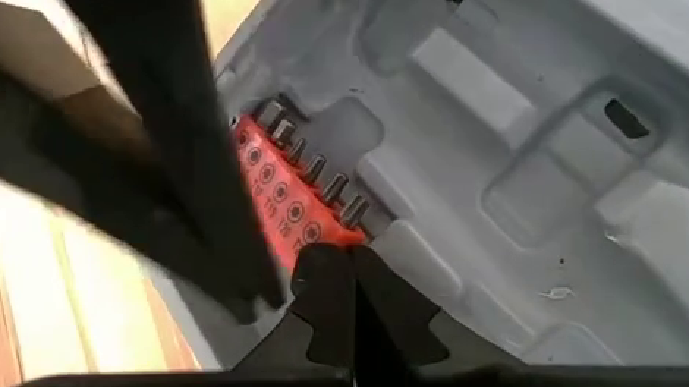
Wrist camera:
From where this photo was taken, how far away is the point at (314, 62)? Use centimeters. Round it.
~13 centimeters
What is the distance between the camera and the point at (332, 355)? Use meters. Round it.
~0.06 meters
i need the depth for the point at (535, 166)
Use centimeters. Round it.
~11 centimeters
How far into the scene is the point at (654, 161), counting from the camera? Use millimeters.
~100 millimeters
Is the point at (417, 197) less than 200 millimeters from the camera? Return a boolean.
true
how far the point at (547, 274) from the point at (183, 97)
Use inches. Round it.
~3 inches
